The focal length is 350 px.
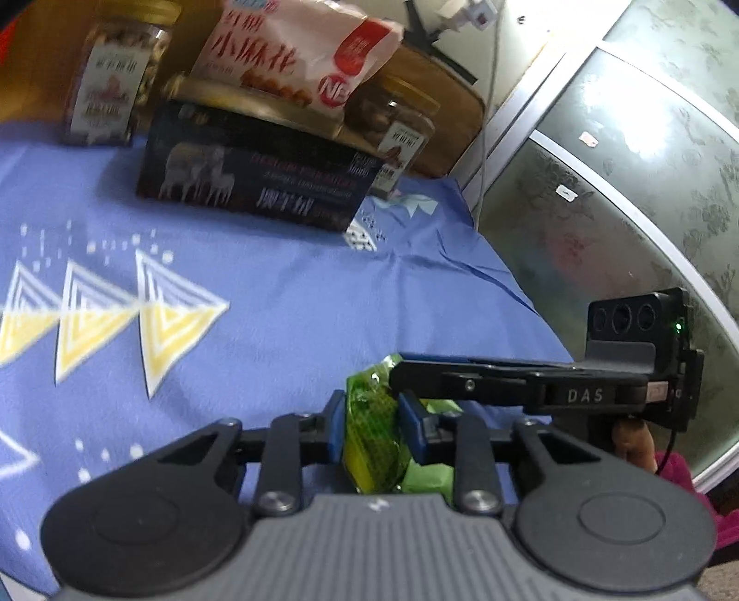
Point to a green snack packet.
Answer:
(374, 439)

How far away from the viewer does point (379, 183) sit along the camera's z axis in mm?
444

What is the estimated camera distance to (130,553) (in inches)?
1.43

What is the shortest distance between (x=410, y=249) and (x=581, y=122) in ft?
1.50

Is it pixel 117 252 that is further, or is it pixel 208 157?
pixel 208 157

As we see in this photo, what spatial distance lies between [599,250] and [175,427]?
60.2 centimetres

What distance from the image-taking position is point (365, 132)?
1.299 feet

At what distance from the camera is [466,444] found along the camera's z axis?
0.270 feet

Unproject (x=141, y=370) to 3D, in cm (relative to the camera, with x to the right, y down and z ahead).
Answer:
(-10.3, 2.3, 12.3)

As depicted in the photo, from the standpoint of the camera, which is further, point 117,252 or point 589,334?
point 589,334

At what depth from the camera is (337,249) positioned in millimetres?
278

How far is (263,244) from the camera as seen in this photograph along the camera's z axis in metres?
0.23

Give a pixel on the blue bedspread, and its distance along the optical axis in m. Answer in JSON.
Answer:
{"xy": [277, 287], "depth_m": 0.212}

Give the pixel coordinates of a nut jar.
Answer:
(118, 79)

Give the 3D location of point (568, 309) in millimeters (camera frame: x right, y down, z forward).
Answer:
(331, -13, 533)

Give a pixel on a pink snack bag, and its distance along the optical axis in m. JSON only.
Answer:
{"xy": [300, 51], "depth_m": 0.279}

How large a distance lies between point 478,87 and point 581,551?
0.67m

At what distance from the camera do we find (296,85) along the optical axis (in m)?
0.30

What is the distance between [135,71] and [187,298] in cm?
24.2

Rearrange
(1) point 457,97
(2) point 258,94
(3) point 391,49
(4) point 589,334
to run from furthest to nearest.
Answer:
(1) point 457,97 > (3) point 391,49 > (2) point 258,94 > (4) point 589,334

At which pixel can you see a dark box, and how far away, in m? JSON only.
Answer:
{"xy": [259, 180], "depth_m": 0.244}

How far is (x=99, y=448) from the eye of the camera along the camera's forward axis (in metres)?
0.09
